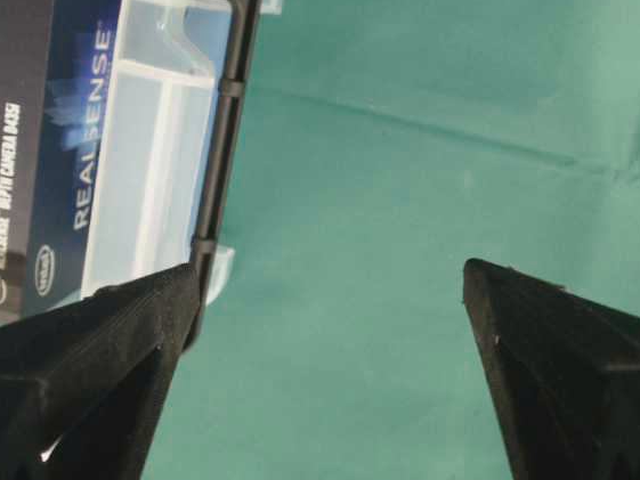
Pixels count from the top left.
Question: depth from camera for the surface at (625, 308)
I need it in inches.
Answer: Around 14.4 inches.

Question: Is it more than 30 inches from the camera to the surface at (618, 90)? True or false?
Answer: False.

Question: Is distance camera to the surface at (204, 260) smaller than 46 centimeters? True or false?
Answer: True.

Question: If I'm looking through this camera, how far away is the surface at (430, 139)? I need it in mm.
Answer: Around 361 millimeters.

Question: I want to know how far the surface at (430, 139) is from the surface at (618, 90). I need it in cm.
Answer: Around 8.9 centimeters.

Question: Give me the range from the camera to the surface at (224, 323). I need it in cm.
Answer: Around 39.9 centimeters.

